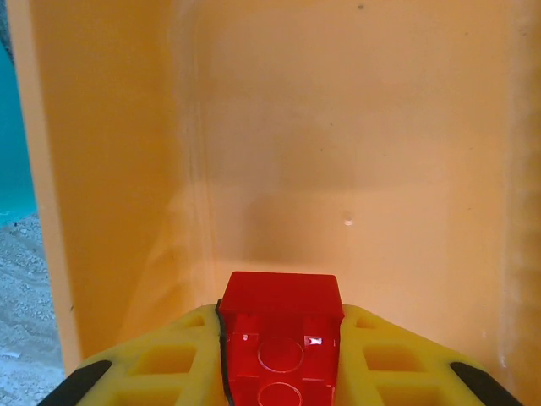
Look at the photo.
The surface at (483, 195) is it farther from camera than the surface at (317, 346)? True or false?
true
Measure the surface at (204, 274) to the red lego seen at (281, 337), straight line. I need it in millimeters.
70
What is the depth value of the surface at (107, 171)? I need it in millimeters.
96
